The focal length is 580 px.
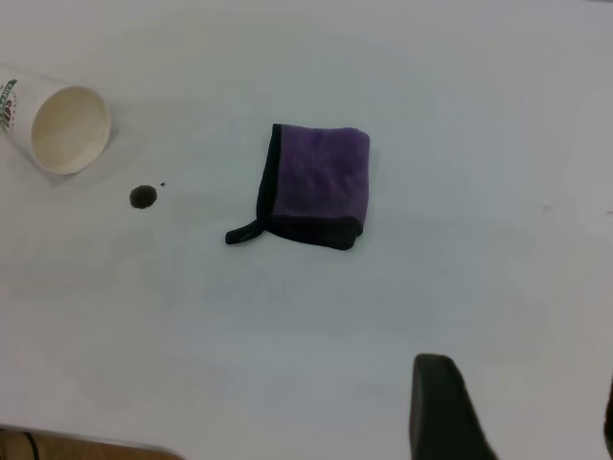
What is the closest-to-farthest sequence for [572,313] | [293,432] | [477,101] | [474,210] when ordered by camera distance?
[293,432]
[572,313]
[474,210]
[477,101]

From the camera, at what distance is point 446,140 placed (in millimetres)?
599

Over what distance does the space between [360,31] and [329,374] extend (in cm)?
40.8

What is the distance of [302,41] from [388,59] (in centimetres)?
10.2

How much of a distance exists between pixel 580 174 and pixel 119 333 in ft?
1.502

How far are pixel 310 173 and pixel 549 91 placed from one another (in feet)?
0.925

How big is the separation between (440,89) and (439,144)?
0.075 metres

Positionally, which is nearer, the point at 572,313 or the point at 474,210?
the point at 572,313

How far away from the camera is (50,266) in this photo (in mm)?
537

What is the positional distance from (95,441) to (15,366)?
0.097 metres

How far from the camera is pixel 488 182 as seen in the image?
22.50 inches

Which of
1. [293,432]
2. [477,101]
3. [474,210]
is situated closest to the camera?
[293,432]

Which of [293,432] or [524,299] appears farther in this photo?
[524,299]

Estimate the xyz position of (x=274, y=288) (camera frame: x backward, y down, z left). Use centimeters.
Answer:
(-51.9, 4.8, 2.4)

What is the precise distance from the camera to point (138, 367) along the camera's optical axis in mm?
487

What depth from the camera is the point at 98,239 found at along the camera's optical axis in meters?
0.550

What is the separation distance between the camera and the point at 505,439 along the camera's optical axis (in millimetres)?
452

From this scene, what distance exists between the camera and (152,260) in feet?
1.763

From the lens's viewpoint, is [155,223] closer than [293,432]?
No

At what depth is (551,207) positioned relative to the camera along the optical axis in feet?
1.823

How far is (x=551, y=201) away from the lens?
21.99 inches

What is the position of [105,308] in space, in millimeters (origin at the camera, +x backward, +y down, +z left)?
(-514, 64, 172)

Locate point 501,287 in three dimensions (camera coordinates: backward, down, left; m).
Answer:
(-0.516, 0.046, -0.176)
